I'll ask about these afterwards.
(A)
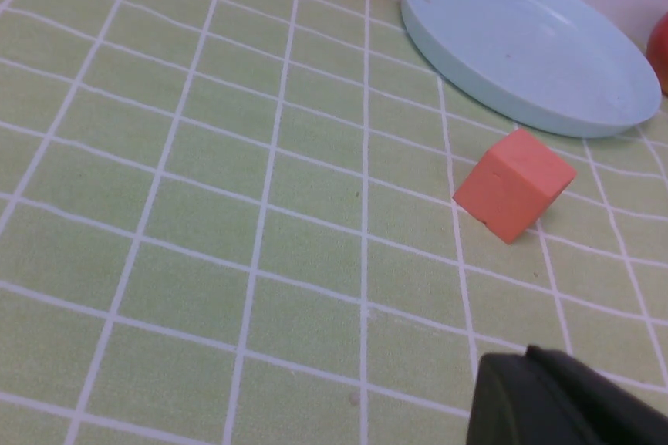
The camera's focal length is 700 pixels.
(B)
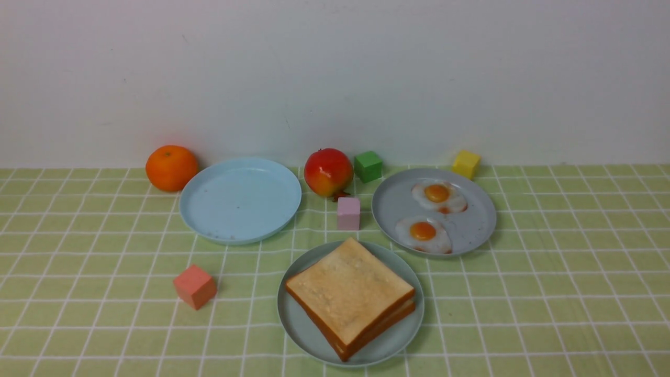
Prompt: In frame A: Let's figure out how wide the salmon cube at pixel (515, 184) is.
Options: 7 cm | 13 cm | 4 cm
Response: 4 cm

